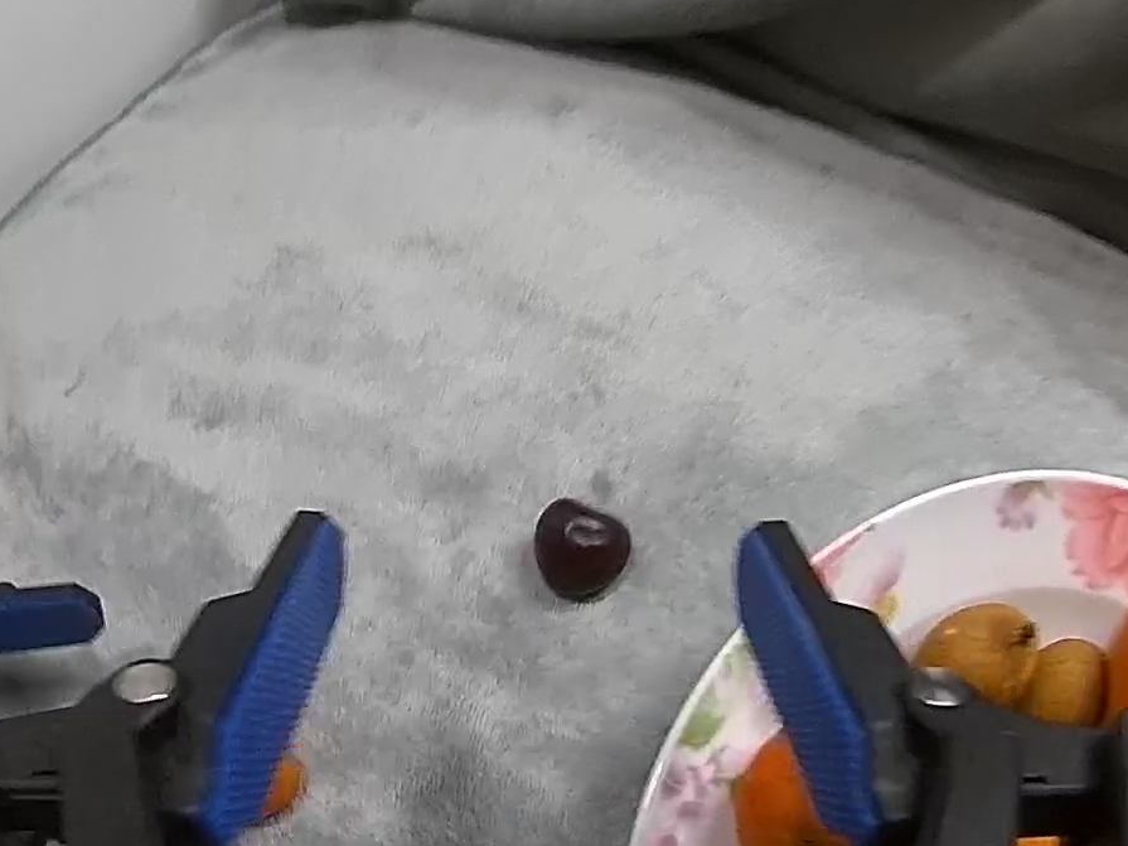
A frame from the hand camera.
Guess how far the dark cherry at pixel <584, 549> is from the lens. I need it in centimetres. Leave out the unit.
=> 17.9
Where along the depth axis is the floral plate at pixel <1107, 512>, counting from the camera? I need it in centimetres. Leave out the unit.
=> 14.4
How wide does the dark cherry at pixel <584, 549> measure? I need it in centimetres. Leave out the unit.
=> 2.4
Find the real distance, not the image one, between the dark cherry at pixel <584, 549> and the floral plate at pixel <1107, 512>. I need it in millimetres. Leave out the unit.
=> 130
